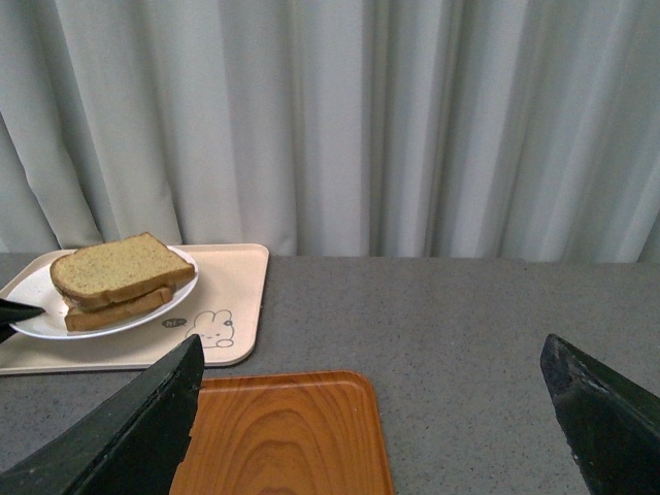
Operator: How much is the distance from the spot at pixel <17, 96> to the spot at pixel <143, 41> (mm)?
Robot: 186 millimetres.
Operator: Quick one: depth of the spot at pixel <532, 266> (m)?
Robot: 0.668 metres.
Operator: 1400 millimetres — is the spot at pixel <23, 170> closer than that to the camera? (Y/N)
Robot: Y.
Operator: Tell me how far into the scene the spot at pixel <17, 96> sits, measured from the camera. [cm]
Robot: 54.1 centimetres.
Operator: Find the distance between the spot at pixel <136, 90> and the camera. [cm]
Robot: 55.1 centimetres.
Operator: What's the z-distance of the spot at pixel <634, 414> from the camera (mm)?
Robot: 72 millimetres.
